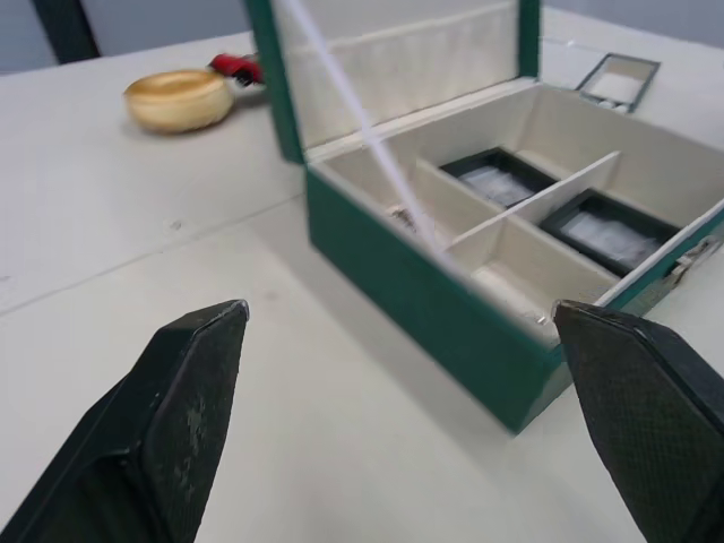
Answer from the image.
Question: The surface at (546, 222) and the surface at (319, 371): which one is nearer to the camera?
Answer: surface at (319, 371)

Question: The surface at (210, 404) and the surface at (387, 85): which one is nearer to the camera?
Answer: surface at (210, 404)

Question: The surface at (244, 75) and the surface at (439, 397): which one is nearer to the camera?
Answer: surface at (439, 397)

Question: Please give distance of the surface at (609, 119) from the surface at (319, 371). Give it in cm.
Answer: 27.3

Question: Estimate how far the surface at (439, 397) lies from the surface at (210, 404) in the physical scene. Give it in cm.
Answer: 15.5

Question: Find the distance between the surface at (244, 75) and the surface at (387, 85). Give it in cm.
Answer: 19.4

Question: Depth of the surface at (609, 119) from the viewer? Give it in cm.
Answer: 32.1

